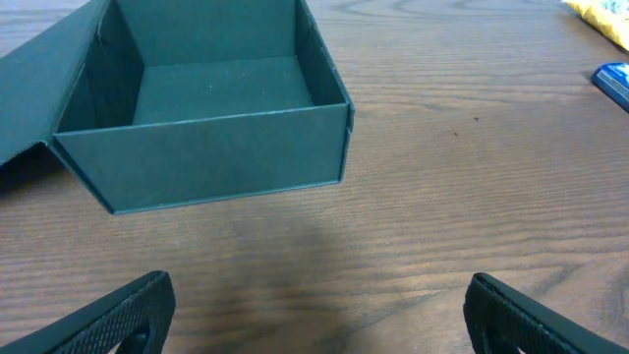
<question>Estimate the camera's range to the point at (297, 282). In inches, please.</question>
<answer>8.5</answer>
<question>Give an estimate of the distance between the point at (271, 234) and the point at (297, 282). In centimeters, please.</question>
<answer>4.1</answer>
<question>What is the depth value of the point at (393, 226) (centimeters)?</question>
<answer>24.6</answer>
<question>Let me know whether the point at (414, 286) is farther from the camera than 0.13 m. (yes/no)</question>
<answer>yes</answer>
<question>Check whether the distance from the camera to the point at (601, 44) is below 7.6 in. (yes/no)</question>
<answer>no</answer>
